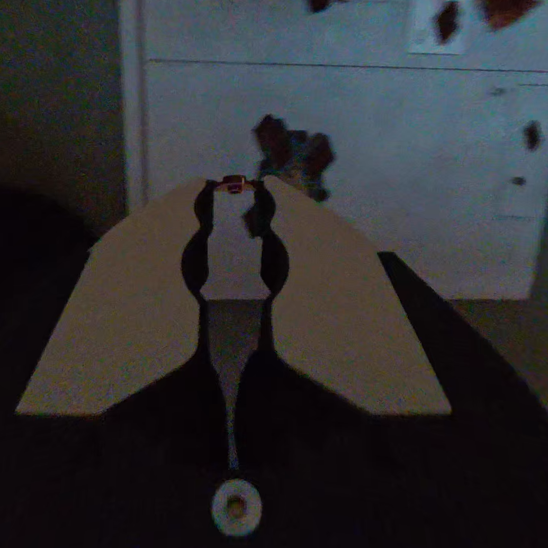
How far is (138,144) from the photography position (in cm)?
15.9

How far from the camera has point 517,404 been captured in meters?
0.07

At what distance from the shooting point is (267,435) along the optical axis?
0.665 ft

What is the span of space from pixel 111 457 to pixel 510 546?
0.158 feet

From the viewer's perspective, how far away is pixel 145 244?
9.4 cm

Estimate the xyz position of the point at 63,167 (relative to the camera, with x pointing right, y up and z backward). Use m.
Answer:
(-0.085, 0.044, -0.159)

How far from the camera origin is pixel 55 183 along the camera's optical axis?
0.527 ft

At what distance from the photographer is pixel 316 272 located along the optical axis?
3.57 inches

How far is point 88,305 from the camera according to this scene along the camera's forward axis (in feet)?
0.26

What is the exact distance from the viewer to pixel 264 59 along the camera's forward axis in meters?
0.15

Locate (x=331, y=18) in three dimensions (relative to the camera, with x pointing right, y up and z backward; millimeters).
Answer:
(21, 99, -151)

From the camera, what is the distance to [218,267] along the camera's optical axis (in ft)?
0.60

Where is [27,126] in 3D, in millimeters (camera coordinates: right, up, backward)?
(-97, 58, -151)
